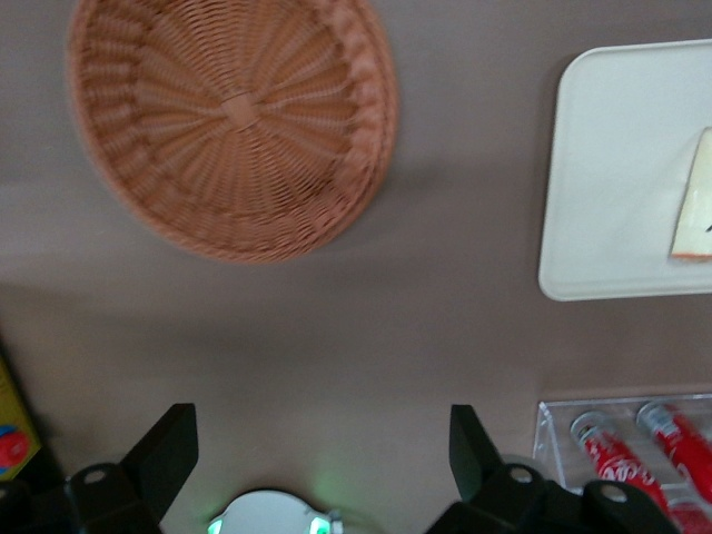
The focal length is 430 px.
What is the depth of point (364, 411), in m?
0.589
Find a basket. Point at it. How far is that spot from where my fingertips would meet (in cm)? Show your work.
Where the fingertips would meet: at (327, 411), depth ≈ 16.3 cm
Basket: at (238, 119), depth ≈ 42.9 cm
Ahead = object depth − fingertip depth = 42.9 − 16.3 = 26.6 cm
Right of the fingertips ≈ -10.8 cm
Down from the fingertips ≈ -20.5 cm
Distance = √(ahead² + right² + down²) = √(26.6² + (-10.8)² + (-20.5)²) = 35.3 cm
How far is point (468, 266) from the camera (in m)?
0.502
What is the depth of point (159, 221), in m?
0.432
